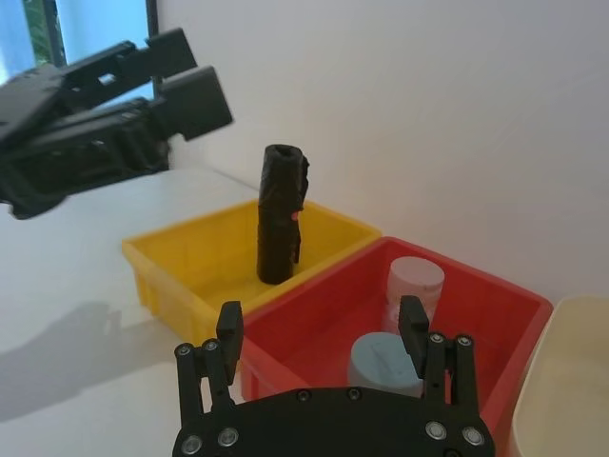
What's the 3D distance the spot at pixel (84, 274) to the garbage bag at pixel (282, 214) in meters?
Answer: 0.244 metres
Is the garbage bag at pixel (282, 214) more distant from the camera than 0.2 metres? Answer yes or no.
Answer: yes
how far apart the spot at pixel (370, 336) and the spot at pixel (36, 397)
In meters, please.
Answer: 0.267 metres
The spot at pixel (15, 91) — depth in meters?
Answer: 0.147 metres
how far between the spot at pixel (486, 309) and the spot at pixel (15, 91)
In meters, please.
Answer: 0.394 metres
